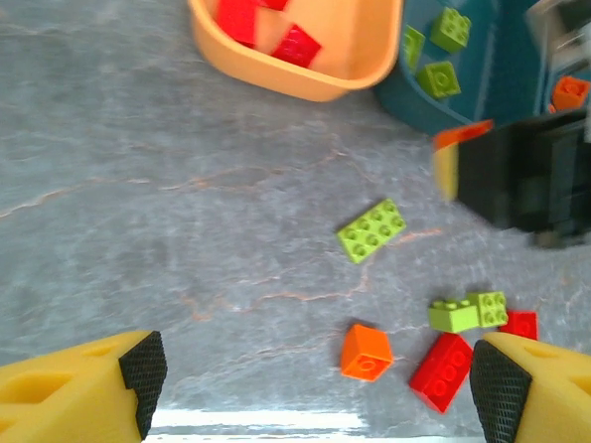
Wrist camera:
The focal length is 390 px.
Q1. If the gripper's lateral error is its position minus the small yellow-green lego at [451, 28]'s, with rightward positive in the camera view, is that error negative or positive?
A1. Negative

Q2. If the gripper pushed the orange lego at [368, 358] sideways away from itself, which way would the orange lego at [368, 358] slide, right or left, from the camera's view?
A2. Right

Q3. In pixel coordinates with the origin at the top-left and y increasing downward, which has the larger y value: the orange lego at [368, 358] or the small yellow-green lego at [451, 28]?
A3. The orange lego

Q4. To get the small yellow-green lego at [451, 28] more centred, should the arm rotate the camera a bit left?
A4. No

